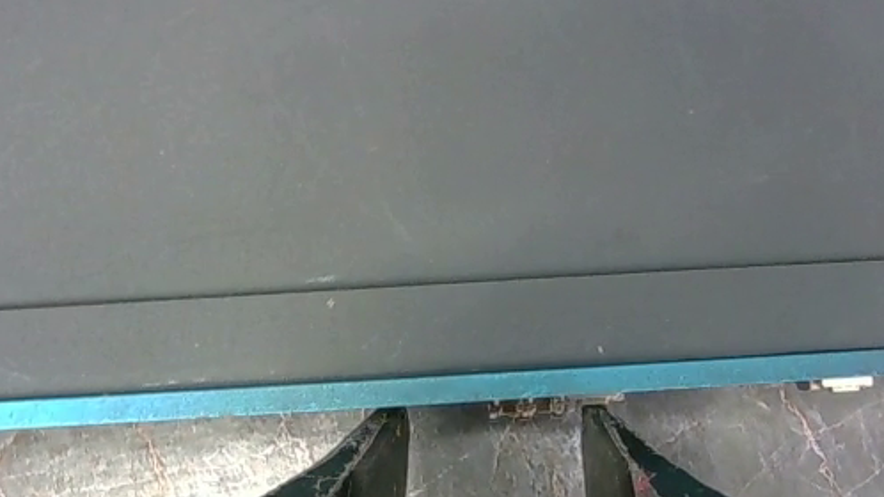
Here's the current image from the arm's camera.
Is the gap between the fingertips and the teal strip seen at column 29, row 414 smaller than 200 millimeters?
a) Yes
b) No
a
